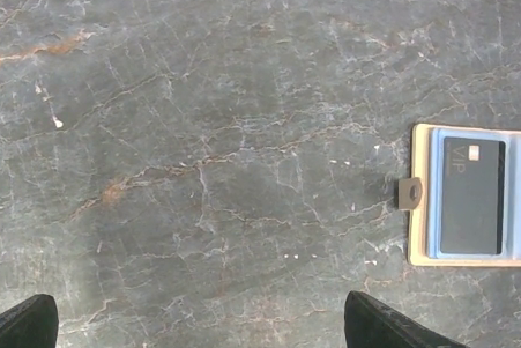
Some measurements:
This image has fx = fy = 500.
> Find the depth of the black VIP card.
370 millimeters
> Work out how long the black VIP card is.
85 millimeters
